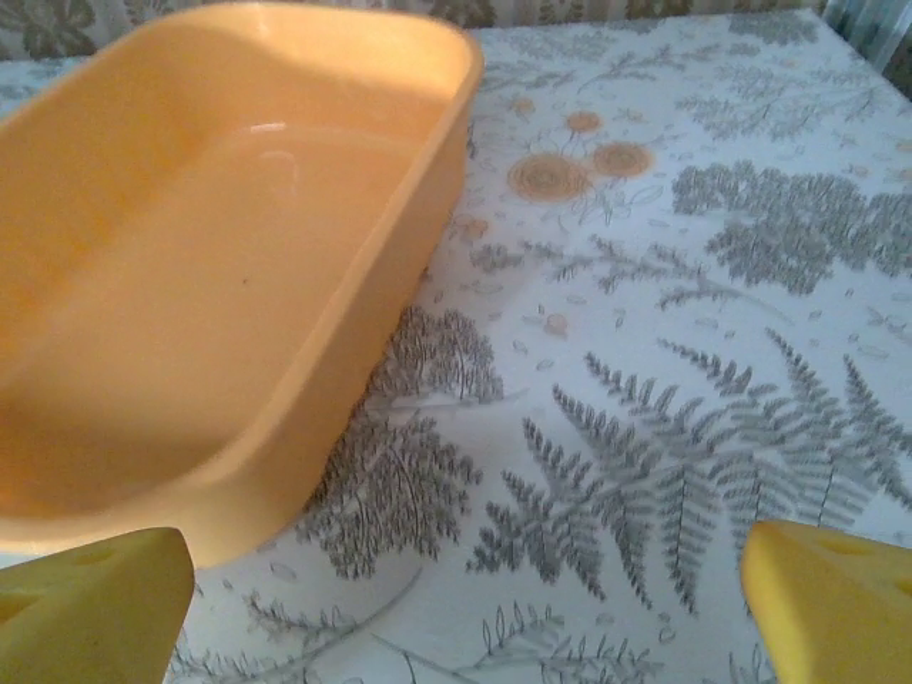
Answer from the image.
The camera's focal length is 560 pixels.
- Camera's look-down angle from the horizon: 52°
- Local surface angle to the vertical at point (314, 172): 87°
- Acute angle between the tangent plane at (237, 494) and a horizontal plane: 80°
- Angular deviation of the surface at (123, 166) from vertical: 6°
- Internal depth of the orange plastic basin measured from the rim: 0.06 m
